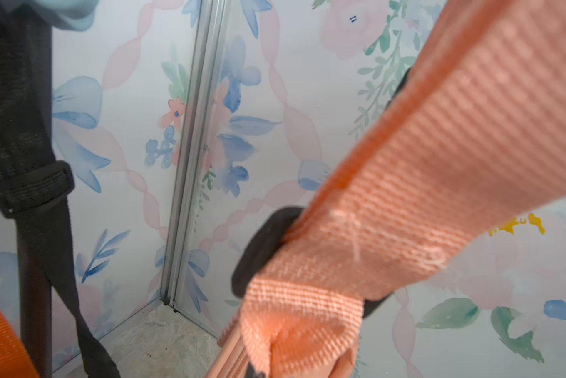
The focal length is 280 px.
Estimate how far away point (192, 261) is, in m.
0.638
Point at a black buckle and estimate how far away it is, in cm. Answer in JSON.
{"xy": [32, 191], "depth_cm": 12.8}
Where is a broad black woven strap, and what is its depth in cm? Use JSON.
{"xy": [1, 115], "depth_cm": 10.9}
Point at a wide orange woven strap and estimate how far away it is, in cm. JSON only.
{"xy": [534, 103], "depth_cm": 4.5}
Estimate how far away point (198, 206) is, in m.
0.595
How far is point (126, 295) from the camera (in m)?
0.560
